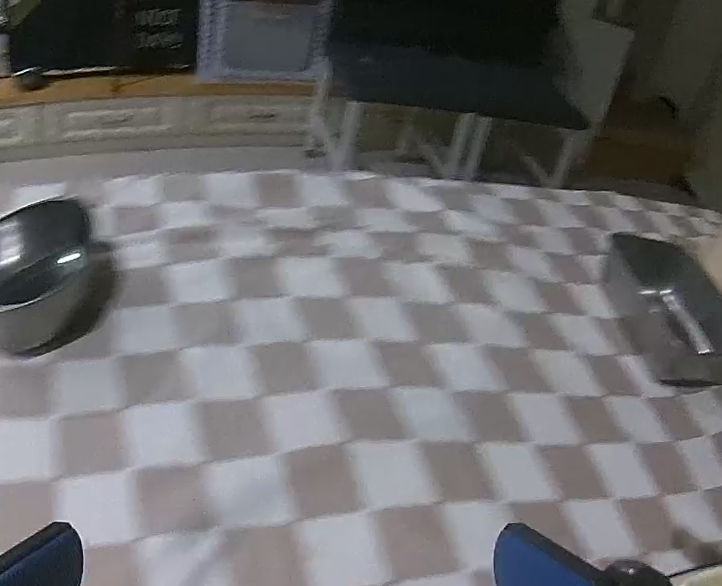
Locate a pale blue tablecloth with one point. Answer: The camera can't see the pale blue tablecloth from here.
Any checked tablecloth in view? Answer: yes
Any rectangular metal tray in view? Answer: yes
